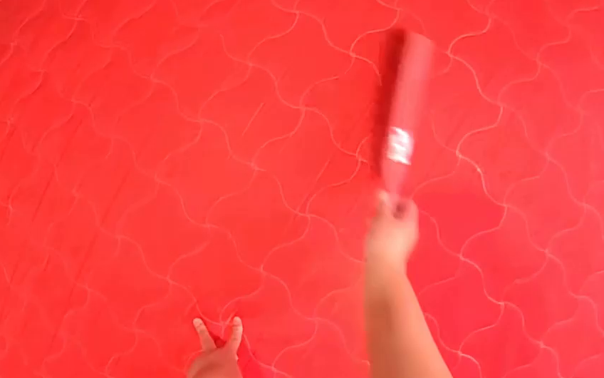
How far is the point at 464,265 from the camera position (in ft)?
2.107

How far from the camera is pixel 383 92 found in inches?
25.19

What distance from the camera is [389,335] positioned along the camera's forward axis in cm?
41.9

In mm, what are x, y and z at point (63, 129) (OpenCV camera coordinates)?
(-408, -124, 676)

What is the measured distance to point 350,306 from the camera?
0.652 m

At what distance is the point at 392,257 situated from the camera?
19.71 inches

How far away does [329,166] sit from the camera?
2.131 feet

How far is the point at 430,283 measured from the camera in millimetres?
645

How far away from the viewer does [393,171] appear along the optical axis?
58.8 centimetres

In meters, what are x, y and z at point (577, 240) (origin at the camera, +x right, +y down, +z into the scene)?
(0.466, 0.065, 0.635)

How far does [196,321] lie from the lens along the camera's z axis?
66.8cm
